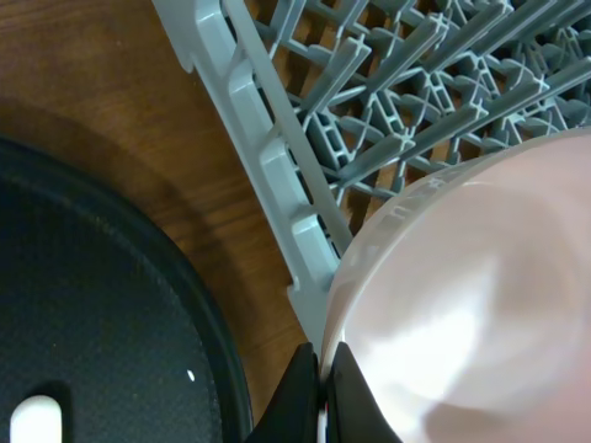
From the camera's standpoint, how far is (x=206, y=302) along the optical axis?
232 mm

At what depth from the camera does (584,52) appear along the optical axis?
347 mm

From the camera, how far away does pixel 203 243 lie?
25.5cm

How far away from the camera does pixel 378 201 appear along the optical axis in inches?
11.01

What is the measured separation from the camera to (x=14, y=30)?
9.69 inches

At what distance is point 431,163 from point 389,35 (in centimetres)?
9.8

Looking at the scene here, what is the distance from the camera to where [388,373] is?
0.126m

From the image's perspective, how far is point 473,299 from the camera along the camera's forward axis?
127 mm

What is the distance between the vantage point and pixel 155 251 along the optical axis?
241mm

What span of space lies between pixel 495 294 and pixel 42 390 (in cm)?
22.9

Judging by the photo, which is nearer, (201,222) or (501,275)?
(501,275)

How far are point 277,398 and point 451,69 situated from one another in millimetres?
316

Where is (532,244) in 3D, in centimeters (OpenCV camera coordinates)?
(7.6, 0.7, 12.2)

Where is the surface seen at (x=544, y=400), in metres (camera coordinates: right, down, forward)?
(0.086, 0.062, 0.131)

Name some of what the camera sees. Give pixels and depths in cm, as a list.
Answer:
- bowl (511, 283): 12.7 cm
- rack wall (302, 135): 17.2 cm

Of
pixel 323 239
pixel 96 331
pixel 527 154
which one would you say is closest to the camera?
pixel 527 154

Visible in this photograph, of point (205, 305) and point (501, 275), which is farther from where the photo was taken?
point (205, 305)

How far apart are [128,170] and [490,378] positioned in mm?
222
